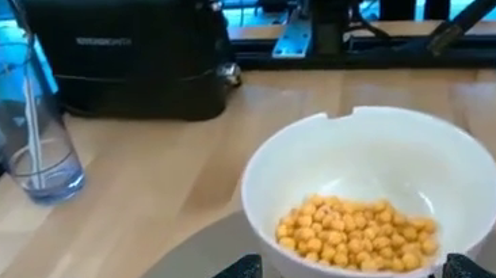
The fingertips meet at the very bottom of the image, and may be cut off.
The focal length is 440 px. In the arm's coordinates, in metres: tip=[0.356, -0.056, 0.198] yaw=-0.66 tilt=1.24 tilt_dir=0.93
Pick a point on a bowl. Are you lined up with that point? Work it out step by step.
Bowl: pixel (388, 153)
Going straight down, the gripper lands: below the picture
Gap right in the picture ~ 0.054 m
Gap up in the picture ~ 0.250 m
Picture right, in the arm's axes = (cos(yaw), sin(yaw)) = (cos(-0.66), sin(-0.66)) = (0.790, -0.613)
Picture up, in the arm's axes = (-sin(yaw), cos(yaw)) = (0.613, 0.790)
Move = gap right * picture right + gap up * picture up = 0.054 * (0.790, -0.613) + 0.250 * (0.613, 0.790) = (0.196, 0.164) m
New position = tip + move = (0.356, -0.056) + (0.196, 0.164) = (0.552, 0.108) m
Length of the move = sqrt(0.196**2 + 0.164**2) = 0.256 m
Lined up (within 0.02 m)? 0.256 >= 0.02, so no
